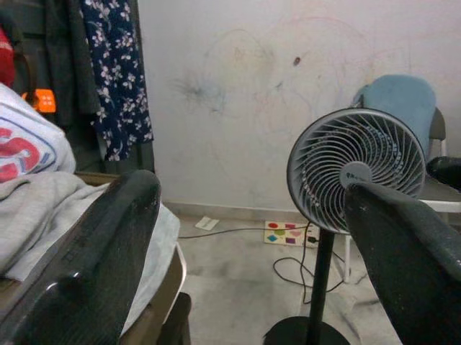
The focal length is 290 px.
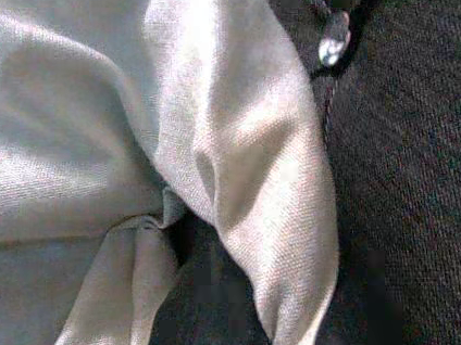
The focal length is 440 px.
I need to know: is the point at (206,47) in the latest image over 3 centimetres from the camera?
Yes
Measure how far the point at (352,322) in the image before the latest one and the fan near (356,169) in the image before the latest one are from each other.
70.1 centimetres
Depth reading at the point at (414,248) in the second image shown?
7.6 centimetres
